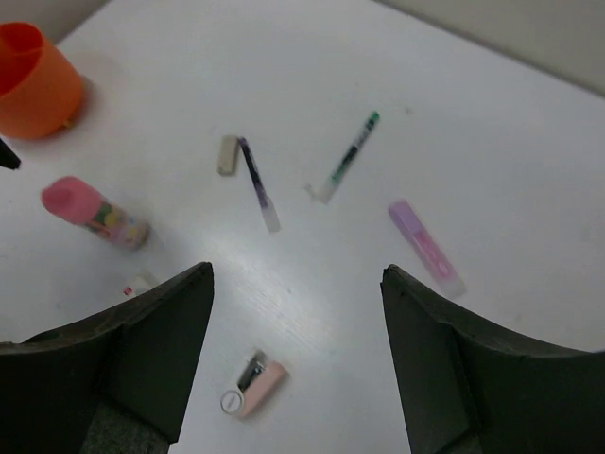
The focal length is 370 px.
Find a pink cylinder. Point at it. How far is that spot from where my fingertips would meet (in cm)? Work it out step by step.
Where the fingertips would meet: pixel (296, 272), depth: about 14.9 cm
Pink cylinder: pixel (70, 199), depth: about 35.1 cm
Ahead = object depth - fingertip depth = 35.1 - 14.9 = 20.2 cm
Right of the fingertips: about -22.4 cm
Down from the fingertips: about -4.3 cm
Total distance = sqrt(ahead^2 + right^2 + down^2) = sqrt(20.2^2 + (-22.4)^2 + (-4.3)^2) = 30.5 cm
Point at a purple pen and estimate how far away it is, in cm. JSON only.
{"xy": [267, 210], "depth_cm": 45.8}
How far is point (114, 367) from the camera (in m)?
0.076
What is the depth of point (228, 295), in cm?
42.4
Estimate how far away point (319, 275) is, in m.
0.417
